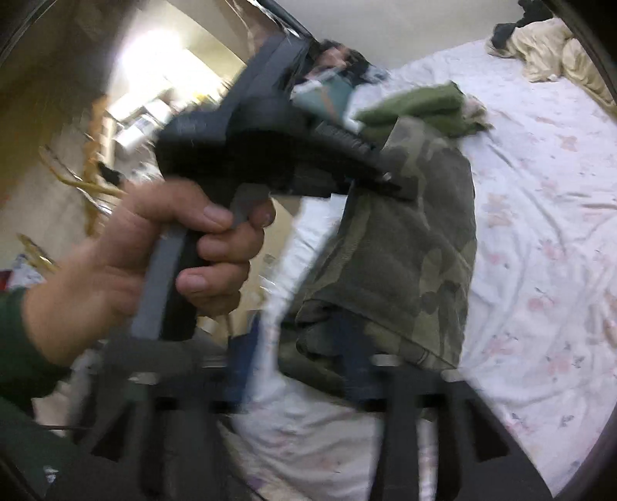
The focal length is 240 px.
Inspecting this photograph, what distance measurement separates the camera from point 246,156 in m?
0.100

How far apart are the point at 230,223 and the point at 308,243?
0.395 m

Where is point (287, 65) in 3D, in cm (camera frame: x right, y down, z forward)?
(-0.7, -10.9, 10.3)

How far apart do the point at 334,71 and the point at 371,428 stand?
1.361 metres

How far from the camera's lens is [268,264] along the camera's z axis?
1450mm

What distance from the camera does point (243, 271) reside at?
13.0cm

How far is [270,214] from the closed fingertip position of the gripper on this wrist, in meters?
0.062

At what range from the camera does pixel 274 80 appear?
0.331 feet

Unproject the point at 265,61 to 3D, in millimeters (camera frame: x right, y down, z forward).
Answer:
(-20, -112, 101)

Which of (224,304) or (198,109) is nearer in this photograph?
(198,109)

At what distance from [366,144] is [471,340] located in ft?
0.786

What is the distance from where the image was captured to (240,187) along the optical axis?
125 mm

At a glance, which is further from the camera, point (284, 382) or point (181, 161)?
point (284, 382)

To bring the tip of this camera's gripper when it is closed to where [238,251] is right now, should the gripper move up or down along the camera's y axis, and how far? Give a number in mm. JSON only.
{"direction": "up", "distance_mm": 39}

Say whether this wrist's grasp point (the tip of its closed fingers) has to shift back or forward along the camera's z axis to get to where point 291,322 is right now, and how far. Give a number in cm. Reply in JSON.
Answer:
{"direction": "forward", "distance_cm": 20.2}

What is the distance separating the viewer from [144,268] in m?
0.117

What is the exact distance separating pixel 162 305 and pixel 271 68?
5.59 inches

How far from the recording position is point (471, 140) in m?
0.367

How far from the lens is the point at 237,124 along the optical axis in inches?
3.47

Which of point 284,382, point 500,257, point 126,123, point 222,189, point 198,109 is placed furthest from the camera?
point 126,123

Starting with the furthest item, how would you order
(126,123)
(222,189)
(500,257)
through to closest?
(126,123) > (500,257) > (222,189)

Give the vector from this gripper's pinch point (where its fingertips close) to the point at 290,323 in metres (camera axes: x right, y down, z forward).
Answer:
(-0.014, 0.060, 0.203)

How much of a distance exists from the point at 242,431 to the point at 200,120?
40.0cm

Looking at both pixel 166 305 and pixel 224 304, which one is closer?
pixel 166 305

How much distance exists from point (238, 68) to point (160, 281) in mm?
3646

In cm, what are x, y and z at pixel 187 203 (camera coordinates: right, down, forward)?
(-5.5, -2.6, 10.5)

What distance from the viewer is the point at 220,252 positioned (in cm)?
11.8
